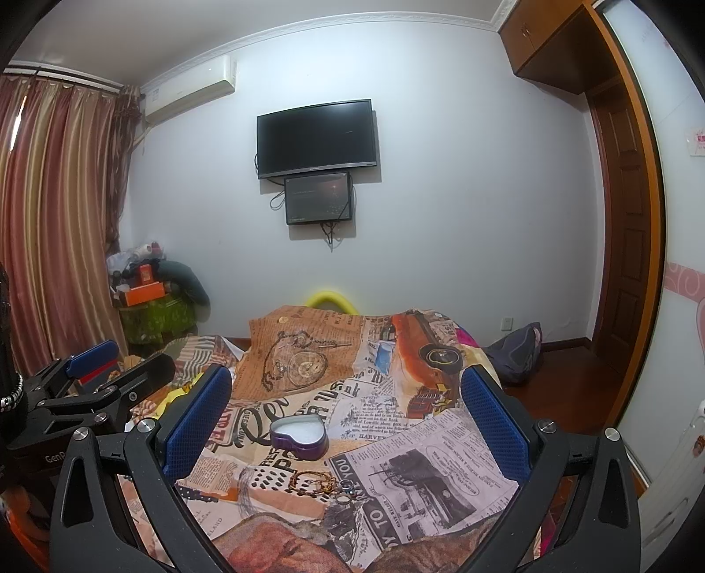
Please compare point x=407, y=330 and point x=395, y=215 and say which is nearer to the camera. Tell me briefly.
point x=407, y=330
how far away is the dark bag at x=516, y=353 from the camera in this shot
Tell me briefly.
Looks like 4.4 ft.
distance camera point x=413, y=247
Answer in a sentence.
The camera is 5.2 ft from point x=413, y=247.
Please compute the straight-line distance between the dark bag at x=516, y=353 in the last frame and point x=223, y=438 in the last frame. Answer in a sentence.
That's roughly 5.1 ft.
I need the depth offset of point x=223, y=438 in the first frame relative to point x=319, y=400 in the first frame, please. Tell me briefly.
About -0.4 ft.
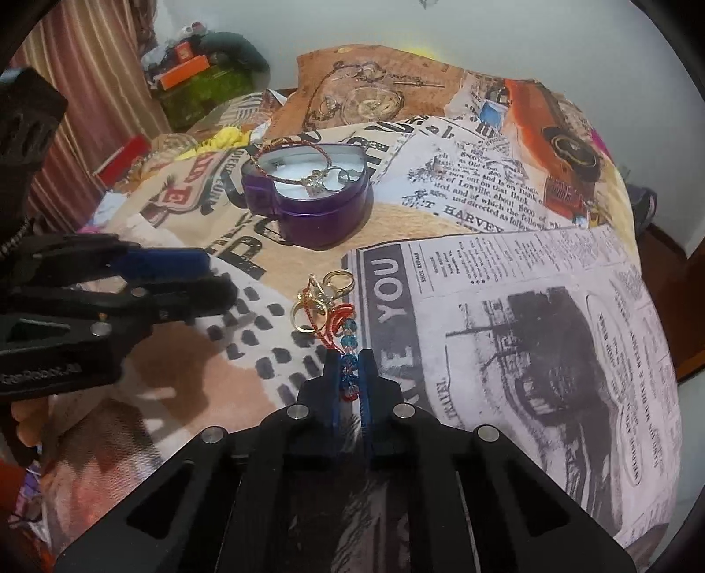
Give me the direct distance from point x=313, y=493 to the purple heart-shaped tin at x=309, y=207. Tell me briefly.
Somewhere around 0.5 ft.
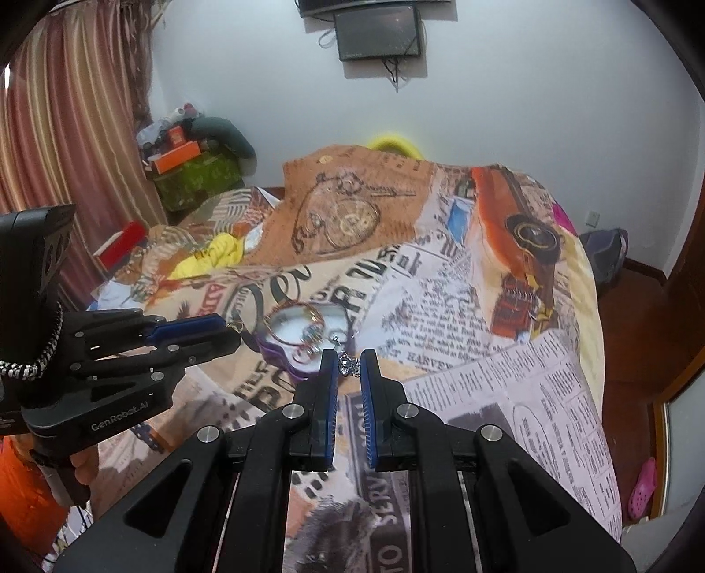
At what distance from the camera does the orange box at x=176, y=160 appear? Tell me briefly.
Depth: 3.9 ft.
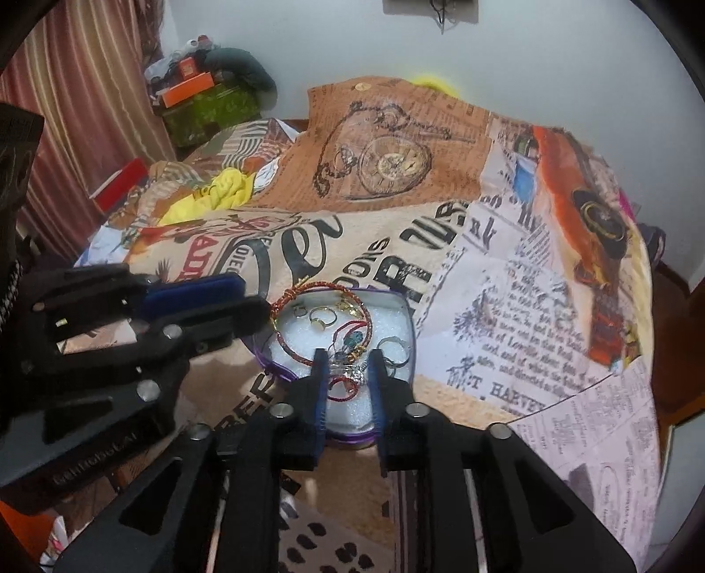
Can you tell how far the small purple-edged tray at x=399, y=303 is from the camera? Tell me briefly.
0.6 ft, roughly.
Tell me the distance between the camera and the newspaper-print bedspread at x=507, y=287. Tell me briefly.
Around 0.6 ft.
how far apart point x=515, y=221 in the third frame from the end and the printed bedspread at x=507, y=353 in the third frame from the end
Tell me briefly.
Approximately 0.4 ft.
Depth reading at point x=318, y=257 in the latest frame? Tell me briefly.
0.9 ft from the camera.
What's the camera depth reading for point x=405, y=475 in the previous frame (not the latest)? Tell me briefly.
About 0.6 ft.
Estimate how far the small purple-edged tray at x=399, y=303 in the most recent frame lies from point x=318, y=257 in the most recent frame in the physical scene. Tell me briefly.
Best guess: 0.4 ft.
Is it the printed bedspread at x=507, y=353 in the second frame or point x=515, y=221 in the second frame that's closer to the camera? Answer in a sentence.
The printed bedspread at x=507, y=353 in the second frame is closer to the camera.
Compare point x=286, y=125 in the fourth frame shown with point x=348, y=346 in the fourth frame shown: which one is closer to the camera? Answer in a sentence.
Point x=348, y=346 in the fourth frame shown is closer to the camera.
